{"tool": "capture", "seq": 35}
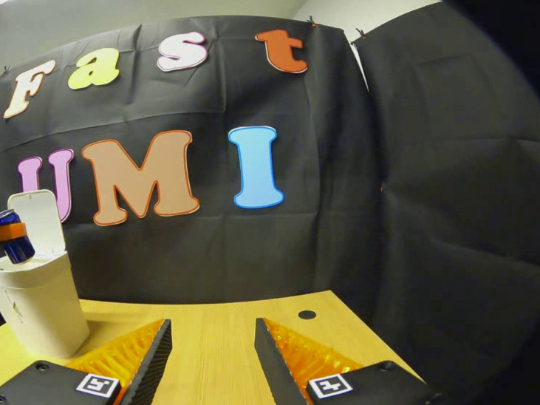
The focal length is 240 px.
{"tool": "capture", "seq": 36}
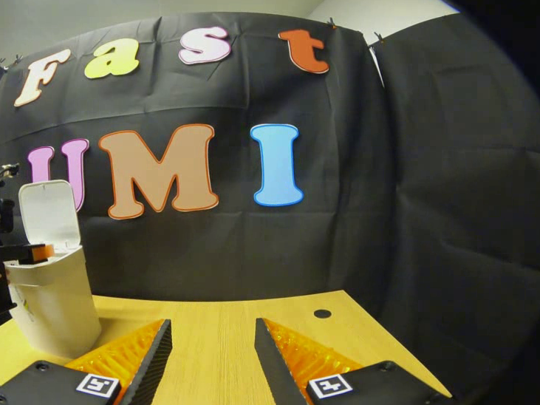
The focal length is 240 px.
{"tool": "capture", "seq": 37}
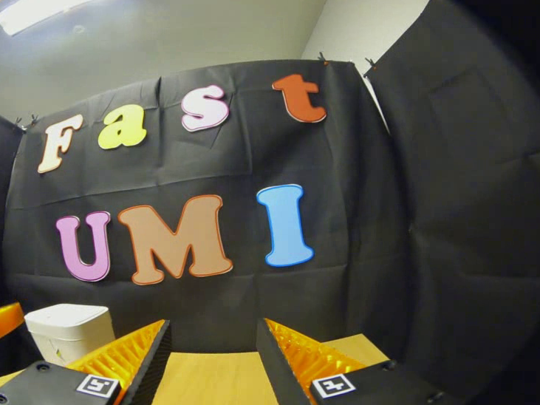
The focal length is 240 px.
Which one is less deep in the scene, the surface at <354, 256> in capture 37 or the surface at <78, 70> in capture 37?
the surface at <354, 256> in capture 37
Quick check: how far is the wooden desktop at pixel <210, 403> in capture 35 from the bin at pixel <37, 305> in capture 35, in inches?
about 15.9 inches
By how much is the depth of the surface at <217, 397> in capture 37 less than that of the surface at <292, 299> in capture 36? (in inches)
13.6 inches
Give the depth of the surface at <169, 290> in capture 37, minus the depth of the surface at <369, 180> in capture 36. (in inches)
-4.3 inches
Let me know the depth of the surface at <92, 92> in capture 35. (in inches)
about 25.1 inches
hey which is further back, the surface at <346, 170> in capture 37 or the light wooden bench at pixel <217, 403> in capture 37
the surface at <346, 170> in capture 37
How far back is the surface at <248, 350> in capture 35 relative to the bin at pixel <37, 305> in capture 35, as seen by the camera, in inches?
about 7.6 inches
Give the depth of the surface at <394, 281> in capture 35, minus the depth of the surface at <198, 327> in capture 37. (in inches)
4.5 inches
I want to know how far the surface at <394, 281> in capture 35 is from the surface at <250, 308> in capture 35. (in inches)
about 22.7 inches
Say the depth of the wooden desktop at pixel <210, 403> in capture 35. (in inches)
about 10.6 inches
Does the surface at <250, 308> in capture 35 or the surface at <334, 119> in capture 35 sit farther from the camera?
the surface at <334, 119> in capture 35
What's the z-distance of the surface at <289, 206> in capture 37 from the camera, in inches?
about 31.6 inches
